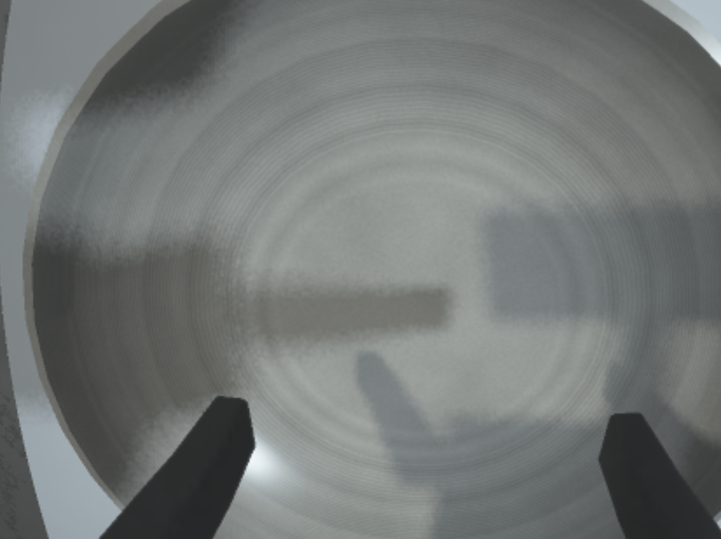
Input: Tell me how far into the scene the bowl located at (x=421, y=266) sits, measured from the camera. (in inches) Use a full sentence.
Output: The bowl located at (x=421, y=266) sits 5.8 in from the camera.
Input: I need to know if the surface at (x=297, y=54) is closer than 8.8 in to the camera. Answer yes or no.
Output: Yes
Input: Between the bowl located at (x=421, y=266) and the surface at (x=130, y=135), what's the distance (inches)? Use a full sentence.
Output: The distance separating the bowl located at (x=421, y=266) and the surface at (x=130, y=135) is roughly 3.2 in.
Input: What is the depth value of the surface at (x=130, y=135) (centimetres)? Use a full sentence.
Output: Looking through the camera, the surface at (x=130, y=135) is about 11.4 cm away.
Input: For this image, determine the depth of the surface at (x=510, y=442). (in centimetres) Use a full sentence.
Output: The z-distance from the camera to the surface at (x=510, y=442) is 16.4 cm.
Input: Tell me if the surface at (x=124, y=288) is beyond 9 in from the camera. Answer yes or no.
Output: No
